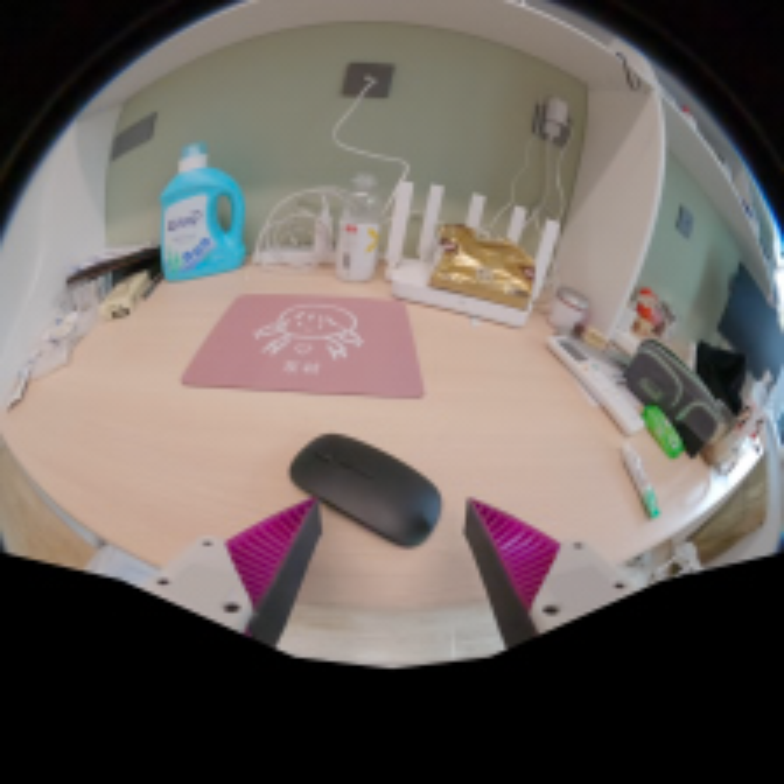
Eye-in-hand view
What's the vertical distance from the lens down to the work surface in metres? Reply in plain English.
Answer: The lens's height over the work surface is 0.203 meters.
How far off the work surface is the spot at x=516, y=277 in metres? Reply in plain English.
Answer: Relative to the work surface, the height of the spot at x=516, y=277 is 0.082 meters.
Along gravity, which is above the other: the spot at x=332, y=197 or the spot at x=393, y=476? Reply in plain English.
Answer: The one that's higher is the spot at x=332, y=197.
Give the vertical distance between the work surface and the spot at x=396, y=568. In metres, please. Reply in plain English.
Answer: Relative to the work surface, the height of the spot at x=396, y=568 is 0.000 meters.
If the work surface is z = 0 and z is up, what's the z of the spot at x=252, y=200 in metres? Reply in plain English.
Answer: Measured up from the work surface, the spot at x=252, y=200 is at 0.126 meters.
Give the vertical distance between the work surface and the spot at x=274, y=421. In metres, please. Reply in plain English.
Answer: Measured up from the work surface, the spot at x=274, y=421 is at 0.000 meters.
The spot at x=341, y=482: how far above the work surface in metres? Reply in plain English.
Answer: Measured up from the work surface, the spot at x=341, y=482 is at 0.020 meters.
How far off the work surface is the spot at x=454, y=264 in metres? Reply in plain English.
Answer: Measured up from the work surface, the spot at x=454, y=264 is at 0.073 meters.
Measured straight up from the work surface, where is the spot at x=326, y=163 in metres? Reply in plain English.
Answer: Measured up from the work surface, the spot at x=326, y=163 is at 0.201 meters.
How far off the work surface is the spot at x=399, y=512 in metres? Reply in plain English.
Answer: The spot at x=399, y=512 is 0.019 meters above the work surface.
